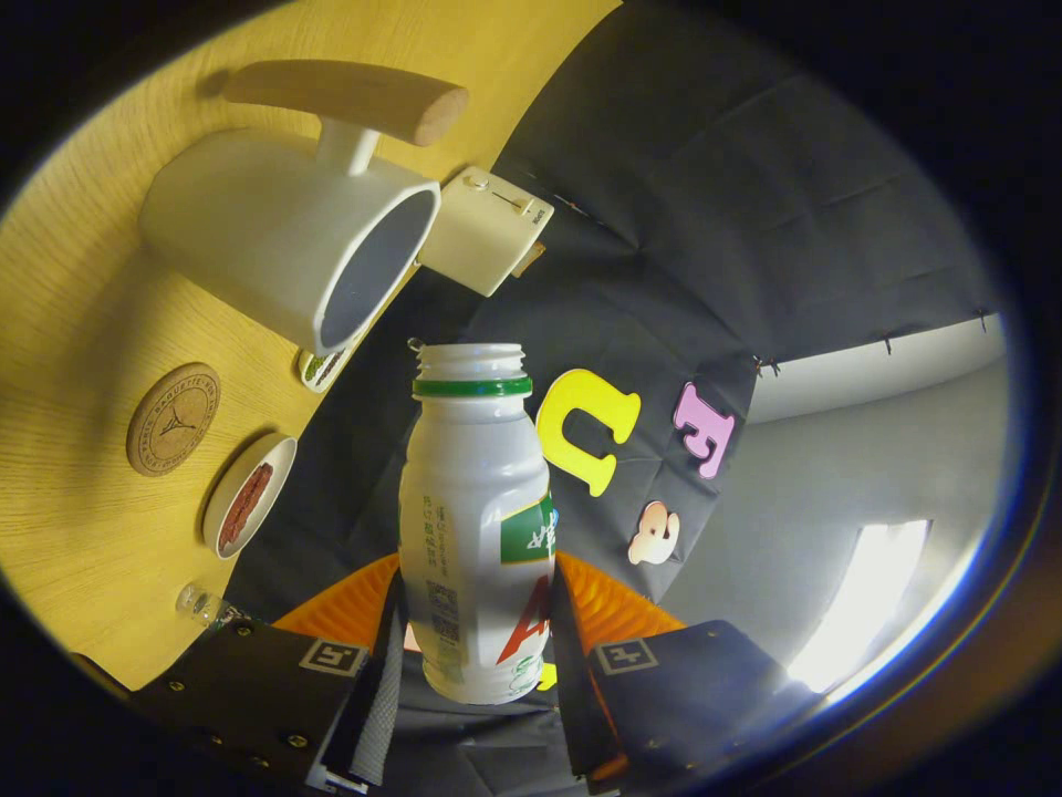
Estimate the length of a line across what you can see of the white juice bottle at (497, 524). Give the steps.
Real size ~ 4.7 cm
Endpoints: (399, 524), (553, 524)
Size in pixels = 553 - 399 = 154 px
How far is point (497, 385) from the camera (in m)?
0.098
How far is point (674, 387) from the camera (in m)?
0.904
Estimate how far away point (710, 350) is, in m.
0.922
